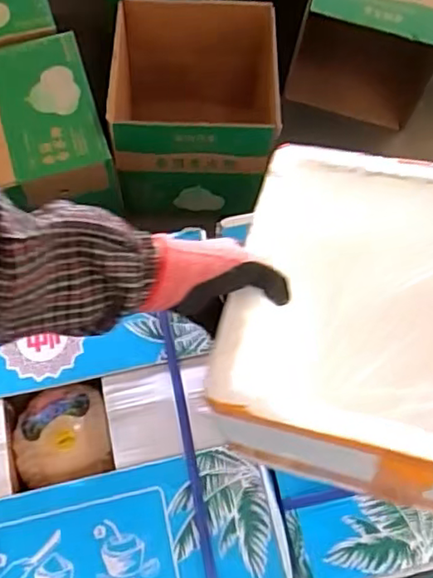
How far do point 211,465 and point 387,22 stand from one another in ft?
2.784

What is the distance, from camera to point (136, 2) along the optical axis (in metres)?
1.081

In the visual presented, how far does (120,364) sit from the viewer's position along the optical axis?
75.2 centimetres

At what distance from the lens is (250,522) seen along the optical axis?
705 millimetres

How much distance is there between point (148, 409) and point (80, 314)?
33.9 cm

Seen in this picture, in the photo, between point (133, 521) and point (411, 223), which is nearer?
point (411, 223)

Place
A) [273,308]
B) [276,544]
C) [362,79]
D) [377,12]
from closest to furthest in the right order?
[273,308] → [276,544] → [377,12] → [362,79]

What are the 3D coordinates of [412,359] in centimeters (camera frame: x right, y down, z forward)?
(18.0, 6.4, 58.0)

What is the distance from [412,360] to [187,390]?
27.7 centimetres

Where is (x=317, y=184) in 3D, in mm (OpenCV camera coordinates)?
(92, -95, 569)

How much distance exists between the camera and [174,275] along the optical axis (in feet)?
1.535

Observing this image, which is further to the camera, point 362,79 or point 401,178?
point 362,79

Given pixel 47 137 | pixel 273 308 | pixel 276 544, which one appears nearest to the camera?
pixel 273 308

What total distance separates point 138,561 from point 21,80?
77.1 cm

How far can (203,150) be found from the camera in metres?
1.032

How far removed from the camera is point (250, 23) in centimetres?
112.2

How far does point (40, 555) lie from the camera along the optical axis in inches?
27.25

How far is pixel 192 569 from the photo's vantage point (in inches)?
27.19

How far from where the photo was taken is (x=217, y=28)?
1134 millimetres

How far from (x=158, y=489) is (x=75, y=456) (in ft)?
0.403

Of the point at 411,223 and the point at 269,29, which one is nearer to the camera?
the point at 411,223

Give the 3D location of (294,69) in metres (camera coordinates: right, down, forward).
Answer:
(0.160, -0.454, 1.272)

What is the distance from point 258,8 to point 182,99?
0.276m
